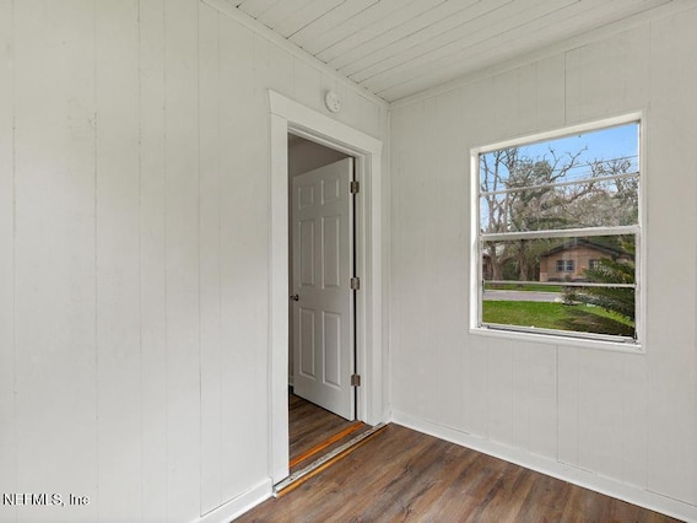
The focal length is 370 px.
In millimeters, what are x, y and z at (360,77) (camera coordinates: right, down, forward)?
(79, -1255, 2511)

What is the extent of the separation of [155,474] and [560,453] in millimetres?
2152

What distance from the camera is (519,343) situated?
2312 mm

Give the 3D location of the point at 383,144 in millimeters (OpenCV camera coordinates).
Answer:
(271, -913, 2862)

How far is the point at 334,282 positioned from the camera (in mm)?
2950

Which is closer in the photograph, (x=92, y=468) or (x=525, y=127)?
(x=92, y=468)

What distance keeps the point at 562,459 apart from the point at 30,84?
10.00 ft

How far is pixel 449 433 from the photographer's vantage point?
8.47 feet

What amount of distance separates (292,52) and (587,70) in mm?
1664

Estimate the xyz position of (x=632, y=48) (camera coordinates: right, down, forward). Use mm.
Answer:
(1483, -1112, 1933)

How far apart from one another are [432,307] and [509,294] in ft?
1.74

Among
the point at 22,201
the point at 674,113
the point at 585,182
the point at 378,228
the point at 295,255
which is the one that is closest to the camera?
the point at 22,201

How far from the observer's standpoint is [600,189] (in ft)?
6.92

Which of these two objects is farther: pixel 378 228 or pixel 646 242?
pixel 378 228

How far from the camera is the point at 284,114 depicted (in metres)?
2.07

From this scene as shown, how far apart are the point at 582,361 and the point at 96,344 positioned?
2.40 meters

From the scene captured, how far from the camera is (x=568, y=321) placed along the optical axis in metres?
2.20

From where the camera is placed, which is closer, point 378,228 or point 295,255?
point 378,228

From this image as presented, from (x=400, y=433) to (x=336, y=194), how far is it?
186 cm

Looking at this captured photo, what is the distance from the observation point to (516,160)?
2396 millimetres

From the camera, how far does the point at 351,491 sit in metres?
2.02

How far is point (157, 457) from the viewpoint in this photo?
5.07 ft

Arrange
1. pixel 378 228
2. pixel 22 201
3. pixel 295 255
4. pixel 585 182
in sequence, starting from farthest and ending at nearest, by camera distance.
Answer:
pixel 295 255 > pixel 378 228 > pixel 585 182 > pixel 22 201
